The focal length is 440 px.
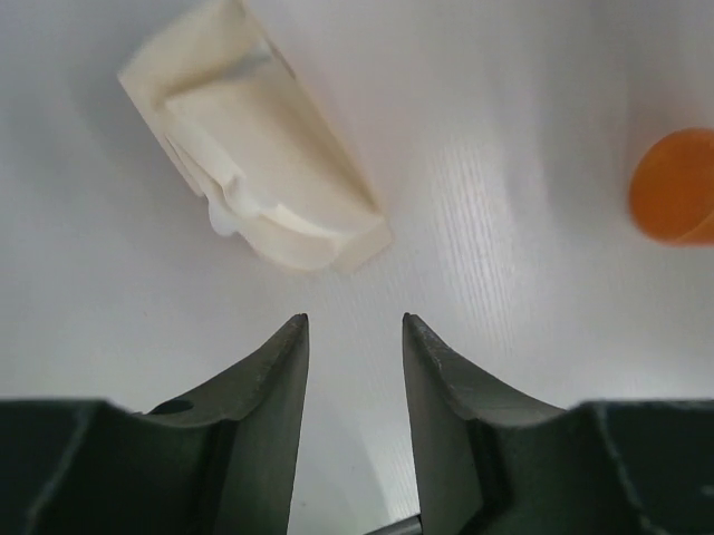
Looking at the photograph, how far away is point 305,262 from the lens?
0.254m

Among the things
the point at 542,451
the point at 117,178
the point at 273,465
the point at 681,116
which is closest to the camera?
the point at 542,451

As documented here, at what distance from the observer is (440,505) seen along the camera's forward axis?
8.5 cm

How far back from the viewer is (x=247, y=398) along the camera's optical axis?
79 millimetres

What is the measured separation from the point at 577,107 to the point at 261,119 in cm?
23.0

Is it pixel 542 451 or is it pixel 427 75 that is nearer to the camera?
pixel 542 451

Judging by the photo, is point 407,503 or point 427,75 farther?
point 407,503

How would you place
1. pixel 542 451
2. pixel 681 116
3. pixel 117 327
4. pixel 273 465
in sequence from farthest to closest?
pixel 681 116 > pixel 117 327 > pixel 273 465 > pixel 542 451

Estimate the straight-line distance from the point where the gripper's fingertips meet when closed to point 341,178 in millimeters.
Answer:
148

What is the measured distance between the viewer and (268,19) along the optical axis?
27.0cm

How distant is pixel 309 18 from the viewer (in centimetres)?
27.4

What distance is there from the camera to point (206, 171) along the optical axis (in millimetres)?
185

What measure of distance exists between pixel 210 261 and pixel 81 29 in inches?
6.13

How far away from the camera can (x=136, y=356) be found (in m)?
0.304

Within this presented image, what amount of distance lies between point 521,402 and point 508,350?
0.292m

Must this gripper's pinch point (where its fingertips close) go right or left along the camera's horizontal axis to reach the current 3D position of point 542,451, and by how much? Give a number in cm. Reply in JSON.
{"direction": "right", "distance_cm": 2.0}

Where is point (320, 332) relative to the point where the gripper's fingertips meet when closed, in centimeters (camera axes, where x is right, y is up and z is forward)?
(-2.8, -2.8, 17.3)

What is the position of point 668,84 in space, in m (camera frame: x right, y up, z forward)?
(0.229, 0.139, 0.321)

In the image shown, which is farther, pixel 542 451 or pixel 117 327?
pixel 117 327

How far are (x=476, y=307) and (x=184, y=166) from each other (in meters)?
0.236

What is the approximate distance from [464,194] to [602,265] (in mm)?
133

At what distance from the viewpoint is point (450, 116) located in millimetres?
301

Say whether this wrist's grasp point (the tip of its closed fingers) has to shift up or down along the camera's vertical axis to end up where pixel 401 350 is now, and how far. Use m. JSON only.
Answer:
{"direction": "down", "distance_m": 0.044}

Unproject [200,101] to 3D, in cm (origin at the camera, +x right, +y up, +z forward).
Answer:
(-7.0, 7.3, 18.8)

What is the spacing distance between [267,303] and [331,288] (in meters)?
0.047

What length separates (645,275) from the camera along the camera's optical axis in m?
0.354

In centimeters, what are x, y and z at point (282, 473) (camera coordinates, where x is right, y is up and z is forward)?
(-1.8, -4.6, 9.8)
